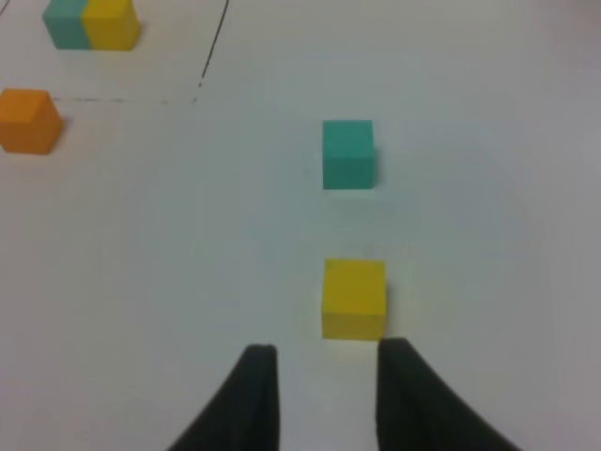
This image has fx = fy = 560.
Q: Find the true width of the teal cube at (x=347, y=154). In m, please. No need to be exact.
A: Approx. 0.04 meters
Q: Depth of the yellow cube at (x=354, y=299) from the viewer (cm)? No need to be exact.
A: Approx. 34 centimeters
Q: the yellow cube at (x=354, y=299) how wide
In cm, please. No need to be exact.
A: Approx. 4 centimeters
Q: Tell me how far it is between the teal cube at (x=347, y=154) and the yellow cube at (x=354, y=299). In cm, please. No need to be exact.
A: Approx. 12 centimeters
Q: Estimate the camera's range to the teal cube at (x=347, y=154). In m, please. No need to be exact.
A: Approx. 0.41 meters
